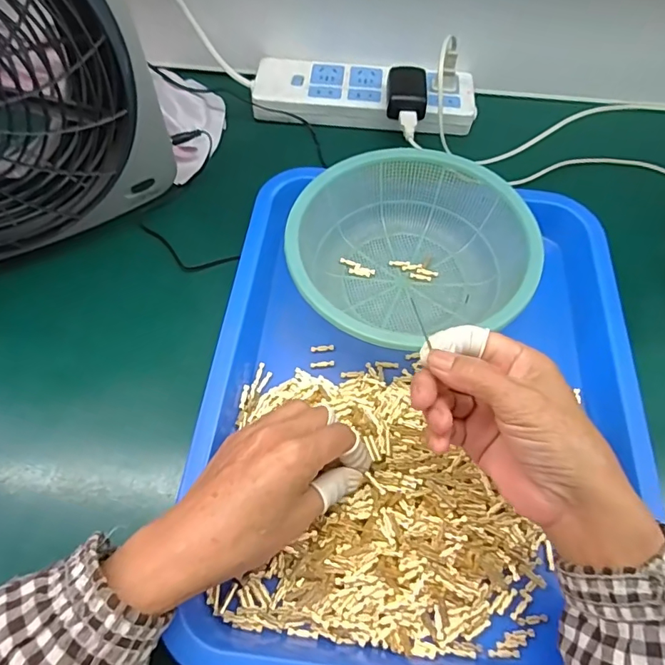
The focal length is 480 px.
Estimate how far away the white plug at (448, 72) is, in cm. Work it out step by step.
Endpoints: (449, 51), (449, 93)
Actual size: about 4.3 cm
Size in pixels = 93 - 51 = 42 px
Distance from the camera = focal length * actual size / size in pixels = 480 * 4.3 / 42 = 49.1 cm
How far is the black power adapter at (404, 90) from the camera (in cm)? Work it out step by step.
Endpoints: (396, 66), (396, 120)
Actual size: about 5.4 cm
Size in pixels = 120 - 66 = 54 px
Distance from the camera = focal length * actual size / size in pixels = 480 * 5.4 / 54 = 48.0 cm
